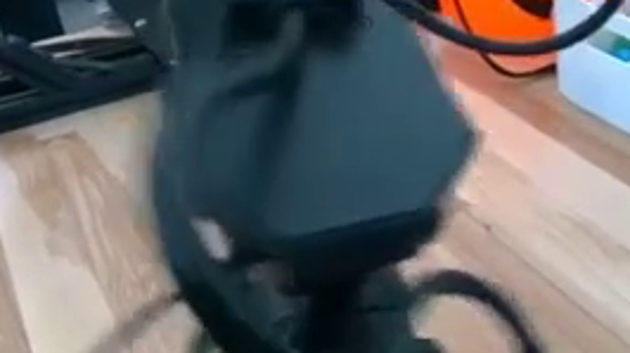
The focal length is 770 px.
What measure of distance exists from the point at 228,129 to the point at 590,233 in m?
0.315

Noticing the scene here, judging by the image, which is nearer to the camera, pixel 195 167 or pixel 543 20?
pixel 195 167

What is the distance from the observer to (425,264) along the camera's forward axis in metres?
0.421

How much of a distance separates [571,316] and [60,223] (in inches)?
12.57

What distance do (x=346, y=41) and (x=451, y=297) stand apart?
24.0cm

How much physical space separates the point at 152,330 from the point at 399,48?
26.5cm

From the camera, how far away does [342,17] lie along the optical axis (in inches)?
7.44

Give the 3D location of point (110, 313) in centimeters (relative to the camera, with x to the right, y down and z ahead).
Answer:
(-10.9, 7.4, 42.0)

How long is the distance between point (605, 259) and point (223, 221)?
0.992 ft

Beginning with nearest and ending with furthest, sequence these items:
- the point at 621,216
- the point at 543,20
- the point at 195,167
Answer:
the point at 195,167 → the point at 621,216 → the point at 543,20

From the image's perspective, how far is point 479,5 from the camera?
63.4 cm

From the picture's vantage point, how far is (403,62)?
0.185m

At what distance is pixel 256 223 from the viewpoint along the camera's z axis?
16.5cm

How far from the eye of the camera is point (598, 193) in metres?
0.462

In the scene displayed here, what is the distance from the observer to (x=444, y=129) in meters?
0.179

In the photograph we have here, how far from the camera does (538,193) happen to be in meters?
0.470

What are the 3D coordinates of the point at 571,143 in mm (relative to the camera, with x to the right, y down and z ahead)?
(175, -22, 515)

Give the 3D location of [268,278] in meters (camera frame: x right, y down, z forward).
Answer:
(-0.011, 0.024, 0.182)

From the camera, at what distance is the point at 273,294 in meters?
0.191

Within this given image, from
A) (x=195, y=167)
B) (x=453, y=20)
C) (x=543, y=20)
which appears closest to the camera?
(x=195, y=167)

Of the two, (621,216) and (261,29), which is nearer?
(261,29)

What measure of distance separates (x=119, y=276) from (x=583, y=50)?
34.0 cm
